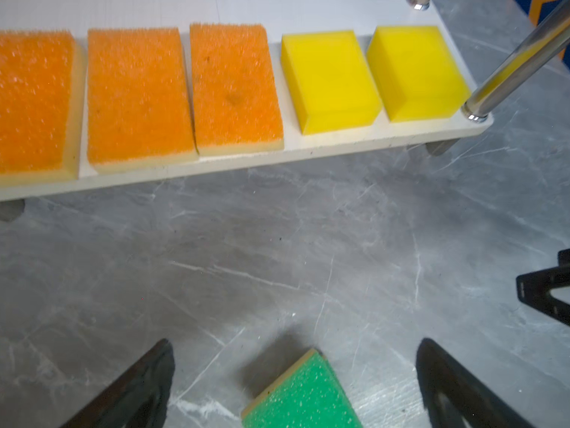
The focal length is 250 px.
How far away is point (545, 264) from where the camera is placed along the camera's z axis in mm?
282

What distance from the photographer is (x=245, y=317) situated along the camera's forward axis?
0.233 m

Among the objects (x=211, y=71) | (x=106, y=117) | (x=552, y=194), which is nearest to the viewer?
(x=106, y=117)

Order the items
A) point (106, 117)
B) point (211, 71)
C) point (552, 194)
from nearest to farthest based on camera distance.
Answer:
point (106, 117)
point (211, 71)
point (552, 194)

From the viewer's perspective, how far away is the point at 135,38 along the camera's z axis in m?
0.212

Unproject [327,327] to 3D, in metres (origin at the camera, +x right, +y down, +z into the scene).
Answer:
(0.040, 0.100, 0.237)

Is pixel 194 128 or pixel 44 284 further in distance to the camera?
pixel 44 284

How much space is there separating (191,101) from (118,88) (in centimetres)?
5.1

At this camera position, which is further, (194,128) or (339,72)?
(339,72)

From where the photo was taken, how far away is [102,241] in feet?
0.794

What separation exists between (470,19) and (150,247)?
594 mm

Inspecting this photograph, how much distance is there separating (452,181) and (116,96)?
35.6cm

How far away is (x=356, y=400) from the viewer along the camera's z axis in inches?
8.71

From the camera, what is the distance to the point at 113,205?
253mm

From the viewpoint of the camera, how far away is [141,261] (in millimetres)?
240

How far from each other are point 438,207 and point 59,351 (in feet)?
1.276

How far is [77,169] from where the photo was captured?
0.627ft

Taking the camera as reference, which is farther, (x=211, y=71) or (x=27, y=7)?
(x=27, y=7)

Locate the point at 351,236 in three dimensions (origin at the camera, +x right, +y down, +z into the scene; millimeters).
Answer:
(72, 23, 268)

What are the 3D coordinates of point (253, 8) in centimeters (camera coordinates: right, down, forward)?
(-3.3, -20.6, 26.9)

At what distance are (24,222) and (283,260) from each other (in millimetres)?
238

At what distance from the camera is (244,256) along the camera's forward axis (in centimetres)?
25.0

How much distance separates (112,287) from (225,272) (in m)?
0.097
